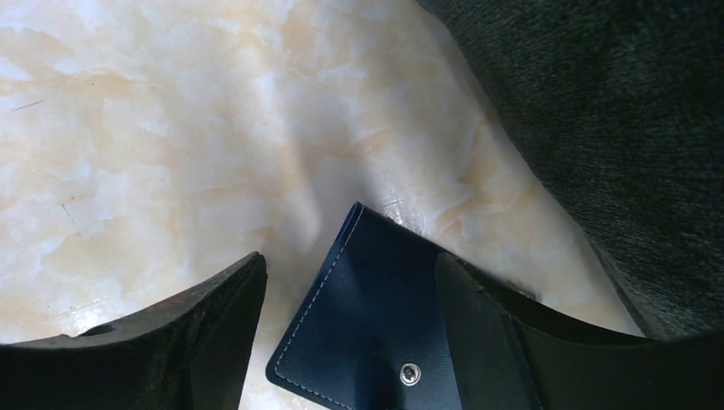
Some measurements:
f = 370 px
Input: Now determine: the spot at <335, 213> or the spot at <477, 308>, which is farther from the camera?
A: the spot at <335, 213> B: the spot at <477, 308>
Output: A
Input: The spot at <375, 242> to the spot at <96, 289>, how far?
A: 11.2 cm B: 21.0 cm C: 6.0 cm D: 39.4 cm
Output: A
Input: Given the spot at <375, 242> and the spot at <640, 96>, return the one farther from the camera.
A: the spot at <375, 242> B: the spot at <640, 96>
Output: A
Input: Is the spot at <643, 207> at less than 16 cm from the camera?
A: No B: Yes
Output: B
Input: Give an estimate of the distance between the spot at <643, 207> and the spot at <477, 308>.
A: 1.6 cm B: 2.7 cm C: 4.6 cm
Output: C
